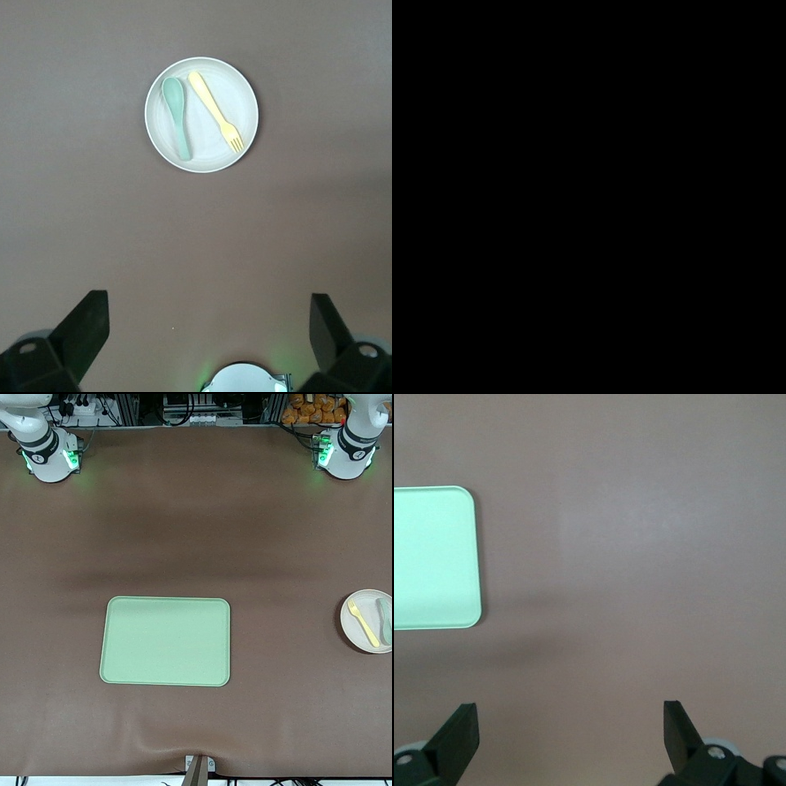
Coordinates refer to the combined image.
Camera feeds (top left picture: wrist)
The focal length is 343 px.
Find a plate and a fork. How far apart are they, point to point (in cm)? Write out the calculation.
Plate: pixel (215, 157), depth ≈ 63.4 cm
Fork: pixel (215, 111), depth ≈ 61.0 cm
Offset in the image plane ≈ 8.0 cm
Depth offset = 63.4 - 61.0 = 2.4 cm
Distance = √(offset in the image plane² + depth offset²) = √(8.0² + 2.4²) = 8.4 cm
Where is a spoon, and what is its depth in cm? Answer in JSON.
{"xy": [178, 115], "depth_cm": 61.3}
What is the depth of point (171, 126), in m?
0.624
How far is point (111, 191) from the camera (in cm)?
65.7
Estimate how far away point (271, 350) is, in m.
0.720
